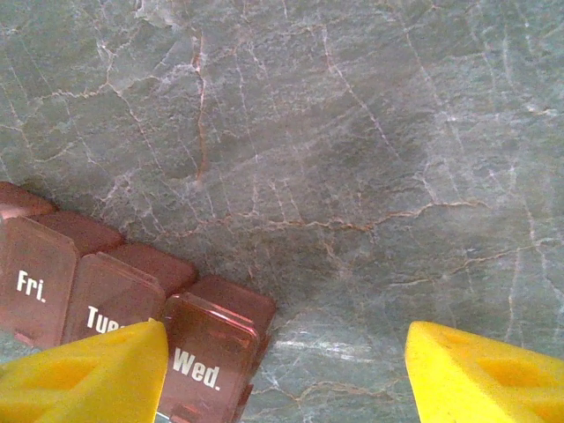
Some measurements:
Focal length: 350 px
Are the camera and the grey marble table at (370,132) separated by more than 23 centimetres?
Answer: Nope.
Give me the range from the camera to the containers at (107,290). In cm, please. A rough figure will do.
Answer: The containers at (107,290) sits about 10 centimetres away.
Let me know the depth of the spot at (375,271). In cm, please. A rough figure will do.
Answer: The depth is 10 centimetres.
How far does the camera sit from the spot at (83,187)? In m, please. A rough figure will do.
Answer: 0.12 metres, roughly.
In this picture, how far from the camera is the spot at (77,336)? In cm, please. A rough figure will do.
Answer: About 10 centimetres.
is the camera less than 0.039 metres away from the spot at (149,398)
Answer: Nope.
